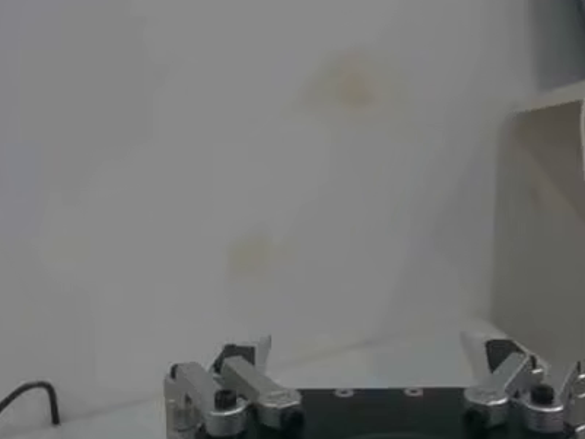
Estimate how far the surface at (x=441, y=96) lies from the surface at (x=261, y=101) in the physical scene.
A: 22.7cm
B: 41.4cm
A
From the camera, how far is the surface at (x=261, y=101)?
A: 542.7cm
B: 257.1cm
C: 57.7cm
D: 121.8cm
C
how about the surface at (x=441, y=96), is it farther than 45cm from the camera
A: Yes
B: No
A
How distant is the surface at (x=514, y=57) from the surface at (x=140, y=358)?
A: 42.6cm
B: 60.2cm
B
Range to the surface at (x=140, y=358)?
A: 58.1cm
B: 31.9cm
A
